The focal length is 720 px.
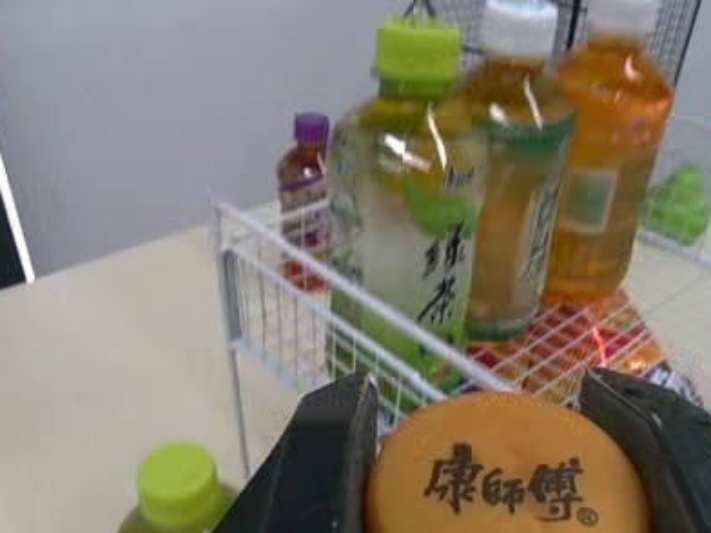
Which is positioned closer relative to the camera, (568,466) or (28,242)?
(568,466)

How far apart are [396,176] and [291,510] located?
180 millimetres

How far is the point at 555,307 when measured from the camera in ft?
1.191

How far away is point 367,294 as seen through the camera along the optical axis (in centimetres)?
25.9

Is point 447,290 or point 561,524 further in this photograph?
point 447,290

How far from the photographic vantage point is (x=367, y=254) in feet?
0.833

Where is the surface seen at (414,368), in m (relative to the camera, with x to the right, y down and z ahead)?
(0.023, 0.040, 0.277)

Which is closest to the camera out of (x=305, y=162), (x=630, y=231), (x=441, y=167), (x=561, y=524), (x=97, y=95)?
(x=561, y=524)

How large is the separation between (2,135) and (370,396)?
0.799m

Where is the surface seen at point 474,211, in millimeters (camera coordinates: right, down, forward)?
(42, -19, 254)

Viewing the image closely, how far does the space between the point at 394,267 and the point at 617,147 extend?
128mm

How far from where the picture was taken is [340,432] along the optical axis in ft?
0.246

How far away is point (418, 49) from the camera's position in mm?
230

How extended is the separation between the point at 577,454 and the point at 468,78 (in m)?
0.226

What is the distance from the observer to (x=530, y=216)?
29.5cm

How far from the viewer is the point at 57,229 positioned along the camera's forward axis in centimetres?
86.2

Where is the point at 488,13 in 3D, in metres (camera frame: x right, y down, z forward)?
(0.049, -0.092, 0.265)

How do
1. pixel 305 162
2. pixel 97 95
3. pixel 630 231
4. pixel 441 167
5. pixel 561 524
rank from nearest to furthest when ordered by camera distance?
pixel 561 524 < pixel 441 167 < pixel 630 231 < pixel 305 162 < pixel 97 95

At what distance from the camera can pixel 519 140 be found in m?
0.280

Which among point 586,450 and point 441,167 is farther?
point 441,167

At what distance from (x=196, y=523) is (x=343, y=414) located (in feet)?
0.706

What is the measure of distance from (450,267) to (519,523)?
0.635 feet

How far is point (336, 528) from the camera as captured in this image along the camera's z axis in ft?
0.201
